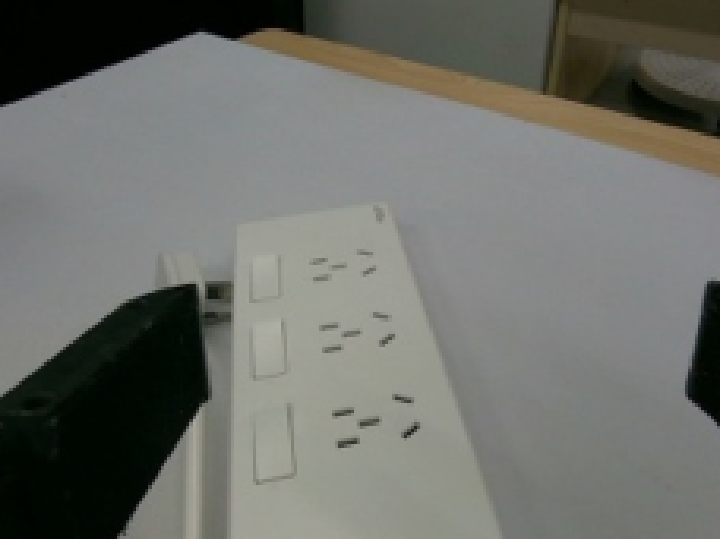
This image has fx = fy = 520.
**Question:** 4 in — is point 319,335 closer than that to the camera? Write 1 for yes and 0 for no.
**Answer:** 0

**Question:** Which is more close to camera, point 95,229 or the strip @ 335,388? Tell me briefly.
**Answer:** The nearer one is the strip @ 335,388.

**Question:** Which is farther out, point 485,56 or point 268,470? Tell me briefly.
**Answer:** My answer is point 485,56.

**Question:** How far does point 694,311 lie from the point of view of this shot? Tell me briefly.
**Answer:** I'd estimate 9.7 in.

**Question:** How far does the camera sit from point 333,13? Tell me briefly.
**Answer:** Roughly 62.9 in.

